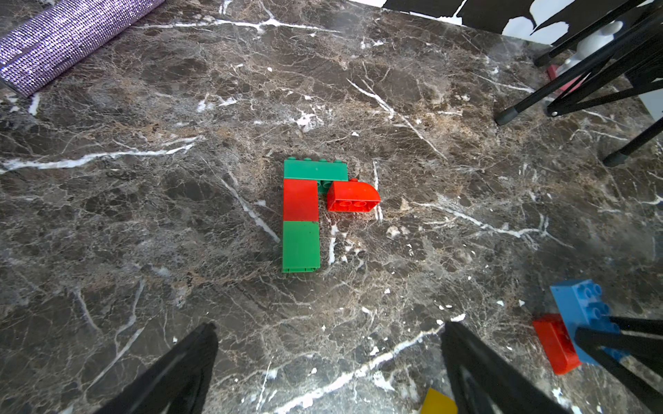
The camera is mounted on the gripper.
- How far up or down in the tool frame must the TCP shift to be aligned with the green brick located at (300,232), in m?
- Shift 0.026 m down.
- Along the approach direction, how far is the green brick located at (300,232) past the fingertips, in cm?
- Estimated 10.7 cm.
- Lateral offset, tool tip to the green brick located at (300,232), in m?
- Should be 0.022 m left.
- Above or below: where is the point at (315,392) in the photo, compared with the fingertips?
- In the photo, the point at (315,392) is below the fingertips.
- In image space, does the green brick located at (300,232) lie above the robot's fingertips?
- Yes.
